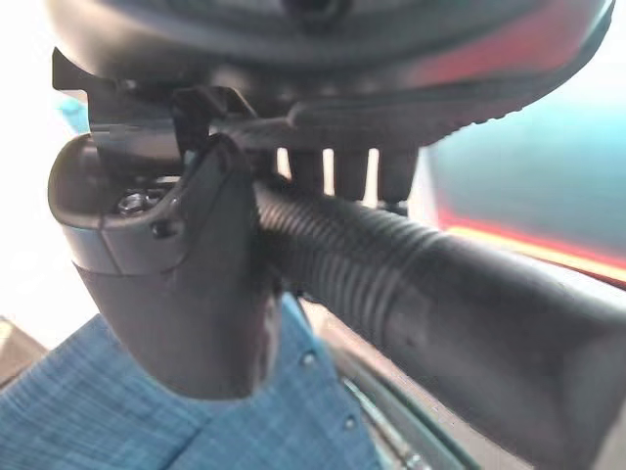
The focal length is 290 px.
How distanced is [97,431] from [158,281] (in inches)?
2.93

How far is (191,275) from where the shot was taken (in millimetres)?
68

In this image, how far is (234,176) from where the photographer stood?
0.072 m

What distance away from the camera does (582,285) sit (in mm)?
60

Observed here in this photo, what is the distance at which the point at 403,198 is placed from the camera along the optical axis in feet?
0.406

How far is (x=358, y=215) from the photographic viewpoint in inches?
3.30

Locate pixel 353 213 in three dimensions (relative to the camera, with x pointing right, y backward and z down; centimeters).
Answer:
(1.2, -8.5, -0.9)

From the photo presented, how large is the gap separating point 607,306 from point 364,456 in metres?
0.235

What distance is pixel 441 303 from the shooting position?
0.206 ft

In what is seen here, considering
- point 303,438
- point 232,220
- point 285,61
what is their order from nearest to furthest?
point 285,61, point 232,220, point 303,438

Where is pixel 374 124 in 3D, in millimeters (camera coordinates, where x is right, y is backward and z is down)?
(14, -68, -28)

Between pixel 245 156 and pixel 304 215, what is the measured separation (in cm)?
2.4

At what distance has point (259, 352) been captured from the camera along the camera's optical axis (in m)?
0.093

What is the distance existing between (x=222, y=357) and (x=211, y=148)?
0.185ft

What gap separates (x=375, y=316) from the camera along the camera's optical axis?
0.231ft

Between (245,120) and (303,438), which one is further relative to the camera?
(303,438)

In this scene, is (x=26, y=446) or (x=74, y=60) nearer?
(x=74, y=60)

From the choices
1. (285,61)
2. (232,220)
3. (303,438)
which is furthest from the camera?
(303,438)

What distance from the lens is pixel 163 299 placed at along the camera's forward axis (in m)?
0.069

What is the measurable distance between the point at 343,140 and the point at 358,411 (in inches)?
8.39

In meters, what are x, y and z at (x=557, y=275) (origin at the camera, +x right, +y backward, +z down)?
(0.052, -0.063, 0.007)

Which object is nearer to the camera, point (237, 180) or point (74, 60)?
point (74, 60)

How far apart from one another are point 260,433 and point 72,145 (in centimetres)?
17.3
